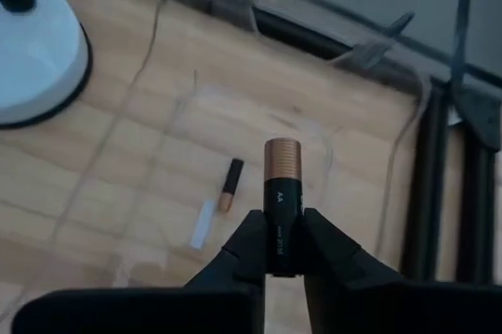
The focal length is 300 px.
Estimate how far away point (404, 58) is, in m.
0.303
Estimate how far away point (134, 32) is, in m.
0.275
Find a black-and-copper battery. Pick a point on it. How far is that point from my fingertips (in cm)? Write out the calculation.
Where the fingertips would meet: at (278, 220), depth ≈ 10.9 cm
Black-and-copper battery: at (225, 200), depth ≈ 24.4 cm
Forward = object depth - fingertip depth = 24.4 - 10.9 = 13.5 cm
Right of the fingertips ≈ -3.0 cm
Down from the fingertips ≈ 0.7 cm
Distance = sqrt(forward^2 + right^2 + down^2) = sqrt(13.5^2 + (-3.0)^2 + 0.7^2) = 13.8 cm
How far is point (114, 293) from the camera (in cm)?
3.6
